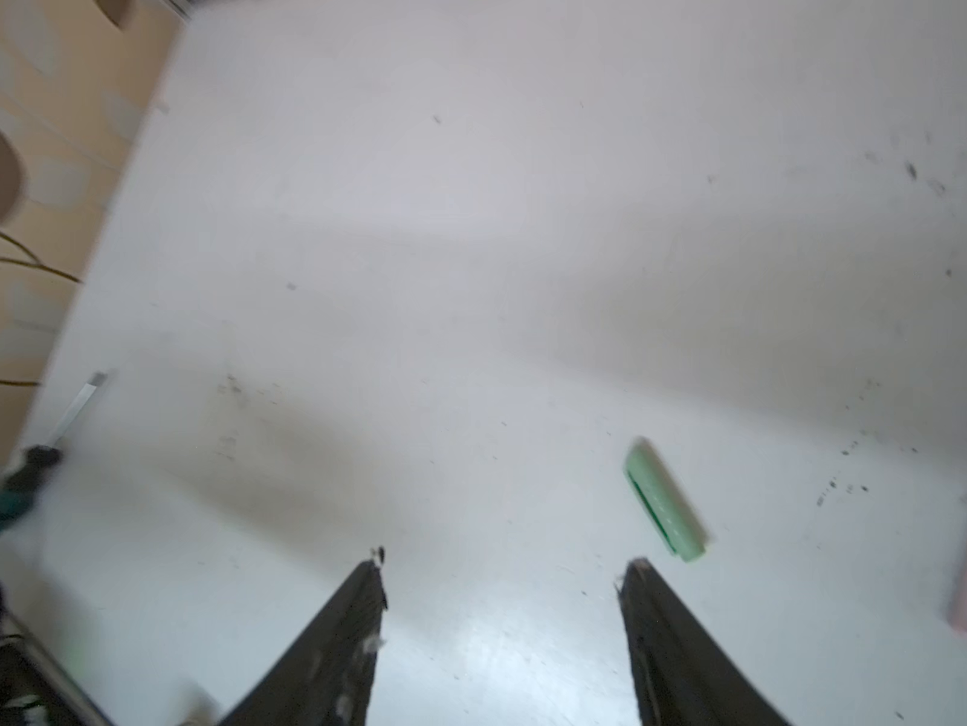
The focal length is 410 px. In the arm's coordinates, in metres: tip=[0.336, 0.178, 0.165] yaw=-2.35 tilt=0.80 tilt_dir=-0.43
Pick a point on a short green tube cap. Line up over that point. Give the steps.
Short green tube cap: pixel (663, 500)
Spot straight below the gripper: (587, 518)
Gap right in the picture ~ 0.042 m
Gap up in the picture ~ 0.011 m
Picture right, in the arm's axes = (cos(yaw), sin(yaw)) = (cos(-2.35), sin(-2.35)) = (-0.703, -0.711)
Picture up, in the arm's axes = (-sin(yaw), cos(yaw)) = (0.711, -0.703)
Move = gap right * picture right + gap up * picture up = 0.042 * (-0.703, -0.711) + 0.011 * (0.711, -0.703) = (-0.022, -0.038) m
Goal = tip + move = (0.336, 0.178) + (-0.022, -0.038) = (0.314, 0.140) m
Length of the move = sqrt((-0.022)**2 + (-0.038)**2) = 0.044 m
Lined up before the move (within 0.02 m)? 0.044 >= 0.02, so no
